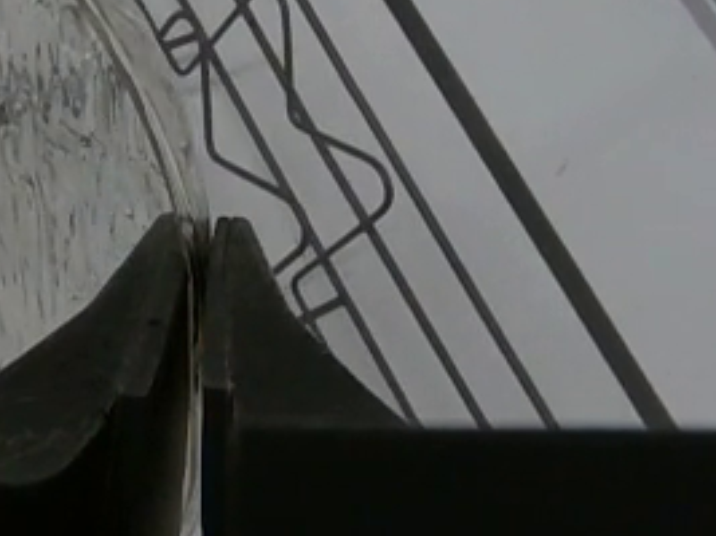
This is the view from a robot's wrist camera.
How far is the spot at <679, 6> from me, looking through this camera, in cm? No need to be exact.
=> Maybe 49 cm.
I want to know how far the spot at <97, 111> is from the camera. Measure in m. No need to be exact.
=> Maybe 0.15 m.
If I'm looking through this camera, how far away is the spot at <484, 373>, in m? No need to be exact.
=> 0.40 m from the camera.
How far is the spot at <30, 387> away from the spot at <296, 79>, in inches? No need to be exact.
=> About 13 in, straight-line.
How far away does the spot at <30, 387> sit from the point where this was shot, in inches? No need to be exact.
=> I'd estimate 3 in.
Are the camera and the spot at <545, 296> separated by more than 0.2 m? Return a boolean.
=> True
